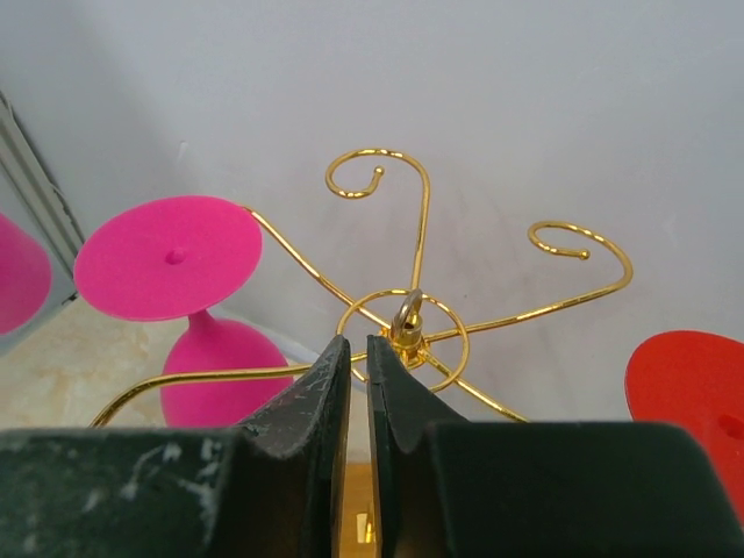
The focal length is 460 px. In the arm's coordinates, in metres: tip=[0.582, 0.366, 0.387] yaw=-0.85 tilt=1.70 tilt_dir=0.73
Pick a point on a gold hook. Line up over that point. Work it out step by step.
Gold hook: pixel (380, 151)
Where the gripper would land: (359, 366)
Offset right in the picture ≈ 0.013 m
Offset up in the picture ≈ 0.210 m
Picture right, in the arm's axes = (cos(yaw), sin(yaw)) = (cos(-0.85), sin(-0.85)) = (0.660, -0.751)
Picture up, in the arm's axes = (-sin(yaw), cos(yaw)) = (0.751, 0.660)
Move = offset right × picture right + offset up × picture up = 0.013 × (0.660, -0.751) + 0.210 × (0.751, 0.660) = (0.166, 0.129) m
Goal = tip + move = (0.582, 0.366) + (0.166, 0.129) = (0.748, 0.495) m
Length of the move = √(0.166² + 0.129²) = 0.210 m
Lined up before moving (within 0.02 m)? 0.210 ≥ 0.02, so no
